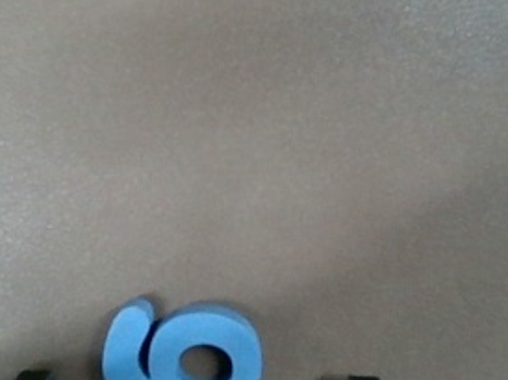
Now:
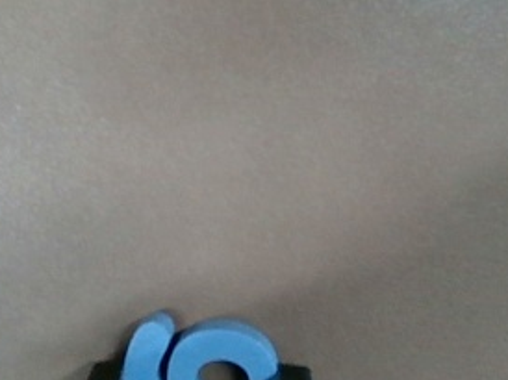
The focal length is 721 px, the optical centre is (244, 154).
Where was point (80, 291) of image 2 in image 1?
[220, 291]
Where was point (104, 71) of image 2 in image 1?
[238, 68]
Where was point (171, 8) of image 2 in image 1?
[302, 4]
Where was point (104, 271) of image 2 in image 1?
[243, 269]
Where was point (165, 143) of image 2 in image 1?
[301, 138]
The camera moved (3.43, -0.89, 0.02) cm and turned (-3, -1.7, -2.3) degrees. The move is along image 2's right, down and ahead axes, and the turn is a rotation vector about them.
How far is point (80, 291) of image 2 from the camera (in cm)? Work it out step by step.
Match in image 1: (220, 291)
Lens distortion: small
With the camera's turn undone = (220, 291) rotated by (3, 1.7, 2.3) degrees = (237, 252)
Shift in x = 237 − 80 = 157 px
Pixels from centre = 237 − 244 = -7 px
Depth = (focal length × move right − pixels from centre × move ahead) ÷ shift = (721 × 3.43 − (-7) × 0.02) ÷ 157 = (2473.03 − (-0.14)) ÷ 157 = 2473.17 ÷ 157 = 15.8 cm
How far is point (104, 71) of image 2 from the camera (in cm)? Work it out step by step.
Match in image 1: (238, 68)
Lens distortion: small
With the camera's turn undone = (238, 68) rotated by (3, 1.7, 2.3) degrees = (264, 30)
Shift in x = 264 − 104 = 160 px
Pixels from centre = 264 − 244 = 20 px
Depth = (focal length × move right − pixels from centre × move ahead) ÷ shift = (721 × 3.43 − 20 × 0.02) ÷ 160 = (2473.03 − 0.4) ÷ 160 = 2472.63 ÷ 160 = 15.5 cm
